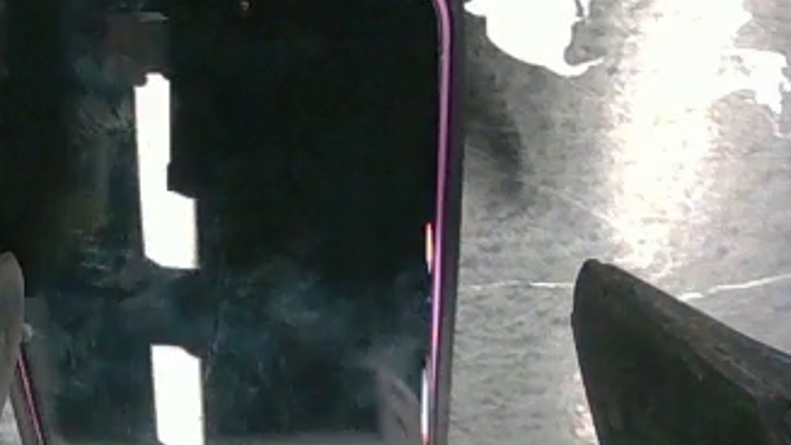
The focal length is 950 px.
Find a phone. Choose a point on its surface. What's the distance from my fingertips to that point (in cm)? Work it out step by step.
Where the fingertips would meet: at (294, 285), depth ≈ 14.9 cm
Phone: at (204, 112), depth ≈ 14.2 cm
Forward = object depth − fingertip depth = 14.2 − 14.9 = -0.7 cm
Right of the fingertips ≈ -1.3 cm
Down from the fingertips ≈ -2.7 cm
Total distance = √(forward² + right² + down²) = √((-0.7)² + (-1.3)² + (-2.7)²) = 3.1 cm
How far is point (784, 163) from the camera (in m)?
0.17
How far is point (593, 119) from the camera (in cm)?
15.9
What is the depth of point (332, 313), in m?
0.16
